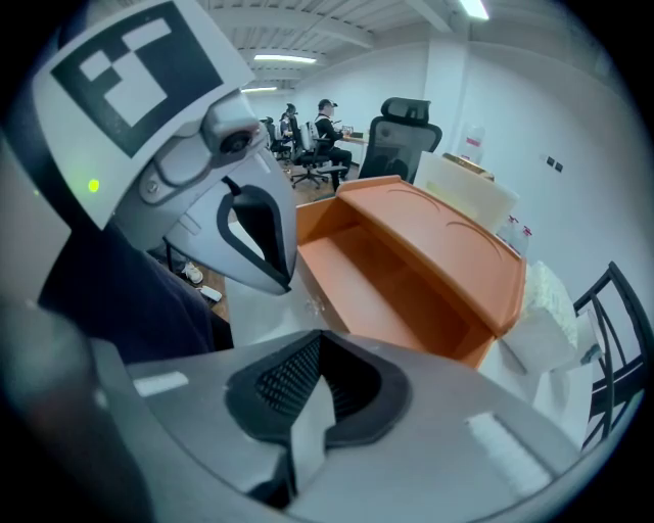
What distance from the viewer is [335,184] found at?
113.7 cm

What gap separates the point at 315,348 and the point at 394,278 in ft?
0.436

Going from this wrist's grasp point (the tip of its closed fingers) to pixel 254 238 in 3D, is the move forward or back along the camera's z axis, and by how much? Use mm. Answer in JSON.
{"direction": "forward", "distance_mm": 26}

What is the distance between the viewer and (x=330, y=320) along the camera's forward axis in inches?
5.62

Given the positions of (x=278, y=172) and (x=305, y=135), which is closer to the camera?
(x=278, y=172)

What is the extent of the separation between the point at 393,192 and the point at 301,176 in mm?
2728

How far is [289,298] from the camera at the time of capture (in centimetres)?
16.6

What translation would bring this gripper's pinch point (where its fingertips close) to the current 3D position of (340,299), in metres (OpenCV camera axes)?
(0.023, -0.007, 0.061)

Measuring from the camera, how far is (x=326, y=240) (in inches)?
9.11

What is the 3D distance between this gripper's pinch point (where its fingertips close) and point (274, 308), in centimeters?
7.1

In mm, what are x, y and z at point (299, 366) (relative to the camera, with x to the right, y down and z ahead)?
(-14, 58, 73)

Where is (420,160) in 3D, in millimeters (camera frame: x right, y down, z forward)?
(199, -207, 266)

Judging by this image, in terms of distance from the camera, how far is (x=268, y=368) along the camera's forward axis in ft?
0.172

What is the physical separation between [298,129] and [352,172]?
1.287m

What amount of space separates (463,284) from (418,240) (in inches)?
2.38

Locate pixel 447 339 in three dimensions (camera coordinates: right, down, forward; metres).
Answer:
(0.128, 0.086, 0.128)

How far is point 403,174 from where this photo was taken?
2.855ft

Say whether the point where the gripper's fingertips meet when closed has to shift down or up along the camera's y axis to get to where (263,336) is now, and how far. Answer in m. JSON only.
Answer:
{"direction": "down", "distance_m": 0.024}

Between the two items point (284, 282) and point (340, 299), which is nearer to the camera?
point (284, 282)

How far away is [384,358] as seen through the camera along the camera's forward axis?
0.063 m

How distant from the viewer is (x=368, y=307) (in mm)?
160

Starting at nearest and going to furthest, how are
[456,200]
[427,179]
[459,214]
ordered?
1. [459,214]
2. [456,200]
3. [427,179]

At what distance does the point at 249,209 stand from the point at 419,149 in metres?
1.079

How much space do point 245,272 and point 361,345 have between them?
0.290 ft

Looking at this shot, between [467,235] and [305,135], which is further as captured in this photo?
[305,135]

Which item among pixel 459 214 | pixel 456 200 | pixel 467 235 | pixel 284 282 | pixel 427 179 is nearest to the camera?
pixel 284 282

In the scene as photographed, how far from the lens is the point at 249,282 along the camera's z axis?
0.103 m
